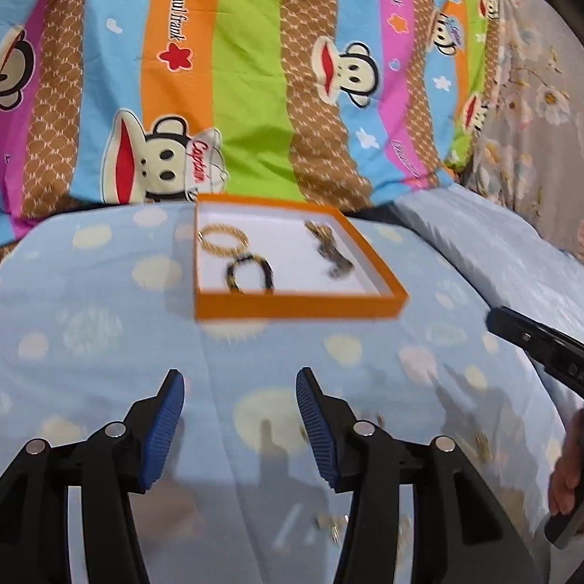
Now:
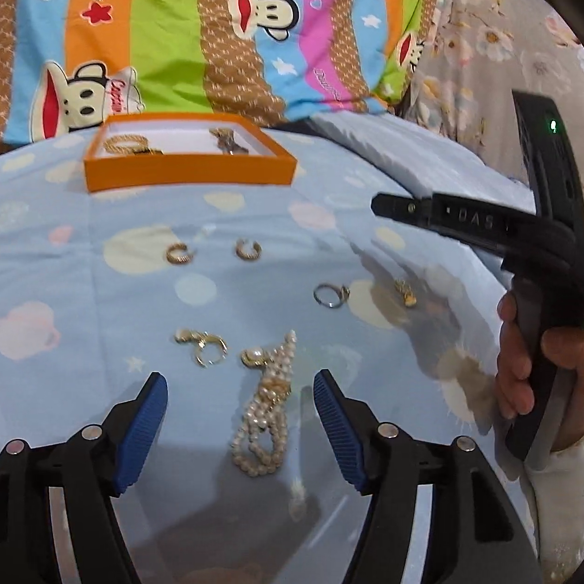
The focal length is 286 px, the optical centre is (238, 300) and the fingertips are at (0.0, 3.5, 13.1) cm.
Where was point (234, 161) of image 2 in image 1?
[353, 300]
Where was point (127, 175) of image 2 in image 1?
[242, 308]
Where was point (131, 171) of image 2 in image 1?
[249, 305]
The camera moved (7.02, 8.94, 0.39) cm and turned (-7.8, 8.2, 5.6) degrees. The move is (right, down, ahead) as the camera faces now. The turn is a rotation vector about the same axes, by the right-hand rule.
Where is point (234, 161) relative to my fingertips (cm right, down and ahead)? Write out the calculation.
Match in image 1: (353, 300)
Lens distortion: too large to triangulate
Depth by eye ≈ 24.6 cm
Right of the camera ≈ -0.4 cm
Down from the camera ≈ -13.0 cm
From the fingertips = (right, down, depth) - fingertips = (-0.4, -13.0, 24.6) - (0.0, 3.5, 13.1) = (-0.4, -16.5, 11.5) cm
Would the fingertips close on that exact spot? no
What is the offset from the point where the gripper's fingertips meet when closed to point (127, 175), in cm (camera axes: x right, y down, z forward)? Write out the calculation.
Match in image 1: (242, 308)
Lens distortion: too large to triangulate
Depth by eye ≈ 22.6 cm
Right of the camera ≈ -10.0 cm
Down from the camera ≈ -11.2 cm
From the fingertips = (right, down, depth) - fingertips = (-10.0, -11.2, 22.6) - (0.0, 3.5, 13.1) = (-10.0, -14.7, 9.5) cm
Would the fingertips close on that exact spot? no
